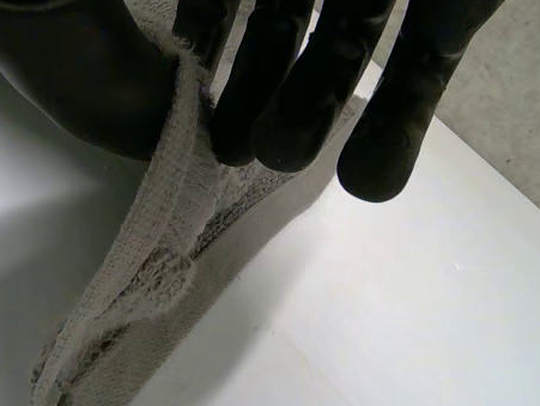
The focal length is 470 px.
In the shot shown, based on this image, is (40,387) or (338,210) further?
(338,210)

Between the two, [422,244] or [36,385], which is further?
[422,244]

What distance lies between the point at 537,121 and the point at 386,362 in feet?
1.681

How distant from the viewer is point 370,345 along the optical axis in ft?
0.754

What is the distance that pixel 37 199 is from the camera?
6.44 inches

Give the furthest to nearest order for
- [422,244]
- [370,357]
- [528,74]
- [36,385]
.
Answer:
[528,74] > [422,244] > [370,357] > [36,385]

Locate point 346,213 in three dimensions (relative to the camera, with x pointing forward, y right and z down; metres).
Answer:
(0.297, 0.046, 0.007)

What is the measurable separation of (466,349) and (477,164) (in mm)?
400

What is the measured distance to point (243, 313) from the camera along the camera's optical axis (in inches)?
7.57

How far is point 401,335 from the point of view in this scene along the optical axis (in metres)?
0.249

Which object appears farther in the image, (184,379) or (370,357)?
(370,357)

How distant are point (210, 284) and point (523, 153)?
22.69 inches

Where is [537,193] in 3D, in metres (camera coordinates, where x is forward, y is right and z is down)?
(0.647, 0.346, -0.013)

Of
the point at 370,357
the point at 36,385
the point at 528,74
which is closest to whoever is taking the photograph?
the point at 36,385

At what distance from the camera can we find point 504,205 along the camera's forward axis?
21.96 inches

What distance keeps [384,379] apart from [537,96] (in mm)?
525

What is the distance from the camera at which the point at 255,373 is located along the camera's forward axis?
0.179 m

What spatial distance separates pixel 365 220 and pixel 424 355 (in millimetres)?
89

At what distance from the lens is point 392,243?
306 mm

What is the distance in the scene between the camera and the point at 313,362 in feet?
0.656

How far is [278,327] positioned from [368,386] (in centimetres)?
4.9

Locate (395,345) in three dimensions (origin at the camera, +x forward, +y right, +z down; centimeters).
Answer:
(24.1, 6.2, 7.1)

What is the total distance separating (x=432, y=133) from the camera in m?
0.600
